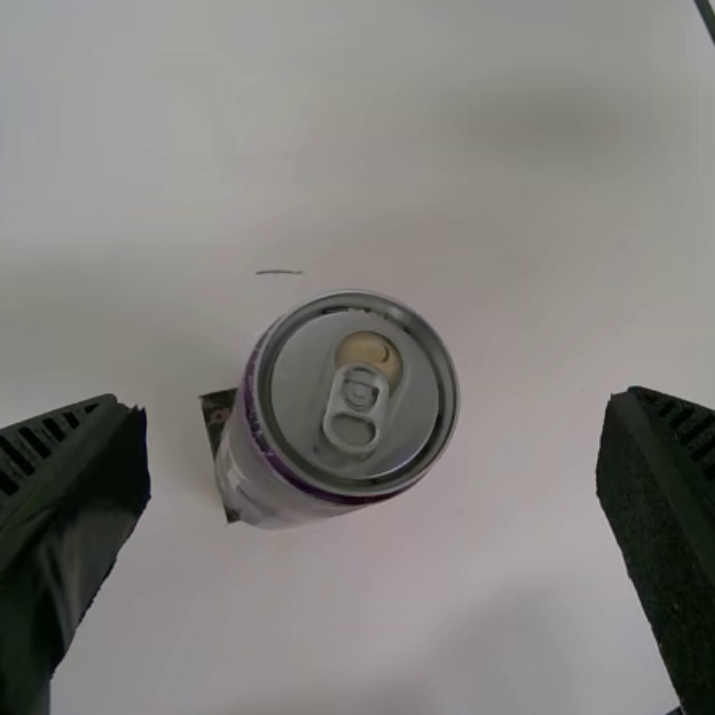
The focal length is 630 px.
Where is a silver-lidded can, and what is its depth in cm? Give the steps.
Location: (346, 404)
Endpoints: (297, 307), (361, 506)
Size in the image = √((361 − 297)² + (506 − 307)²) = 209 px
Physical size ≈ 5.3 cm
Depth = focal length × physical size / size in the image = 630 × 5.3 / 209 = 16.0 cm
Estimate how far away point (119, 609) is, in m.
0.26
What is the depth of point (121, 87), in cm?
32.3
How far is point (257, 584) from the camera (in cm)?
27.9
